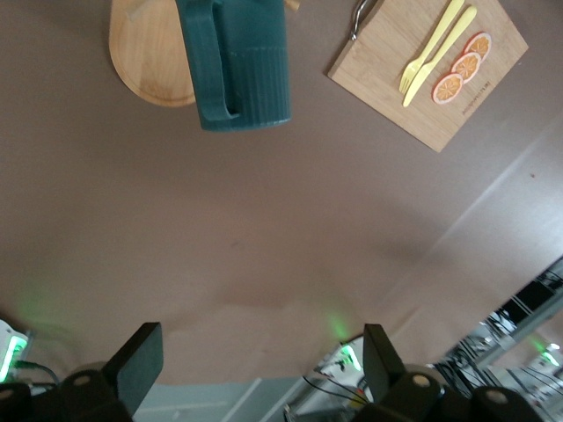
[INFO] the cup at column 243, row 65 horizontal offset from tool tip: 18 mm left
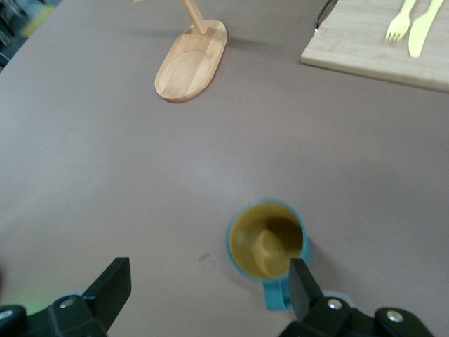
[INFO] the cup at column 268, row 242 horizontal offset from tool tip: 66 mm right
